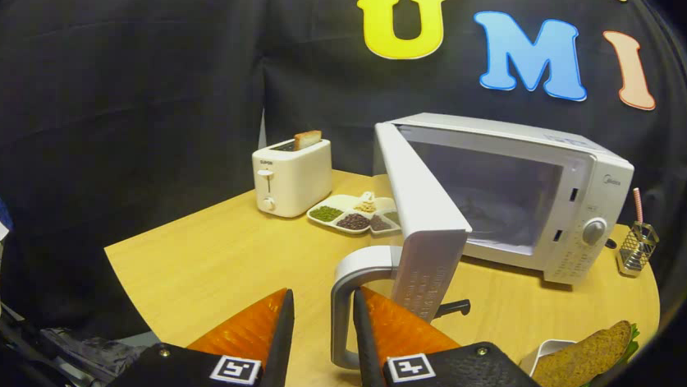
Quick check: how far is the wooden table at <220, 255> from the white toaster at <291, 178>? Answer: roughly 241 millimeters
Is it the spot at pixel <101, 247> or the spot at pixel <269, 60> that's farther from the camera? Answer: the spot at pixel <269, 60>
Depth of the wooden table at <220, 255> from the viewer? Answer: roughly 457 millimeters
